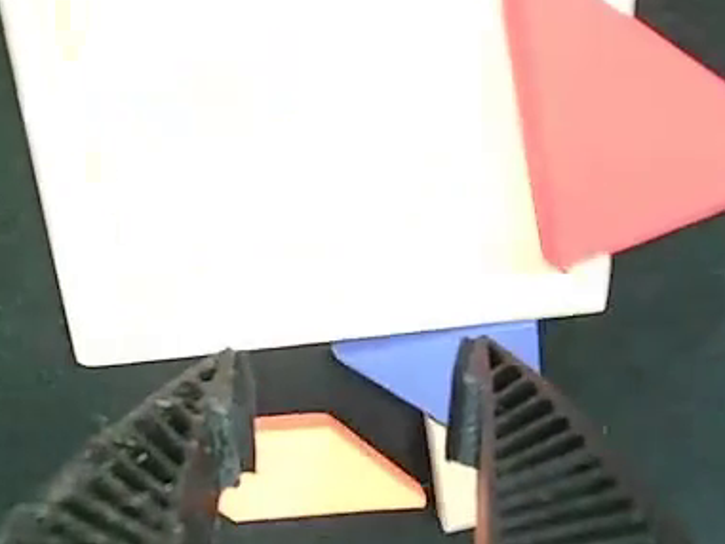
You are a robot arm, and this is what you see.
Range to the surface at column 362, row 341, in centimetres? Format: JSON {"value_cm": 20.9}
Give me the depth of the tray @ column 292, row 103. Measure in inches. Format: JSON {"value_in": 7.2}
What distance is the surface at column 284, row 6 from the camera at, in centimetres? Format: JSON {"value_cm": 17.4}
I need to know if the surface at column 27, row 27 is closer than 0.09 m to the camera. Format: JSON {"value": false}
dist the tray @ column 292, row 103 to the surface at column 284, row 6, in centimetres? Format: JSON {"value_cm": 2.0}
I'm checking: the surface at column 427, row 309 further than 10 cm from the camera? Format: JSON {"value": true}
